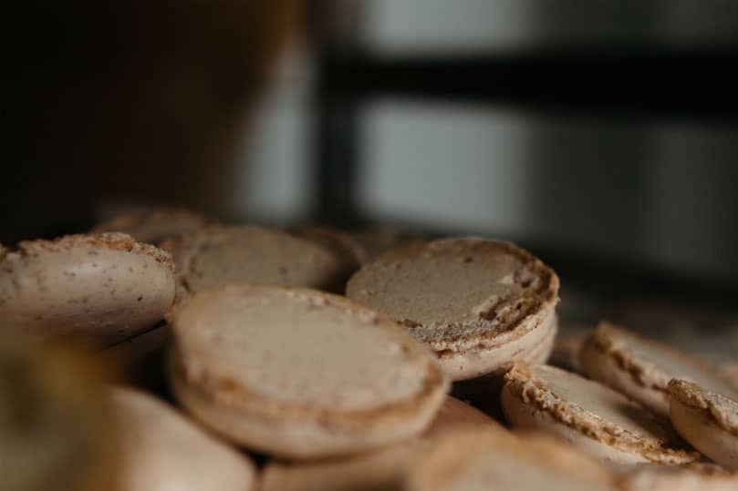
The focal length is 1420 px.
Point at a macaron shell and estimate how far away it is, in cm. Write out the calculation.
Location: (300, 372)
Endpoints: (172, 346), (442, 399)
Span in the image = sqrt((442 - 172)**2 + (399 - 346)**2) = 275 px
True span ~ 4.4 cm
Depth = focal length * true span / span in the image = 1420 * 4.4 / 275 = 22.7 cm
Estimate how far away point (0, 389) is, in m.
0.189
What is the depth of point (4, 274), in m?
0.238
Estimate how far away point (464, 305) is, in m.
0.280
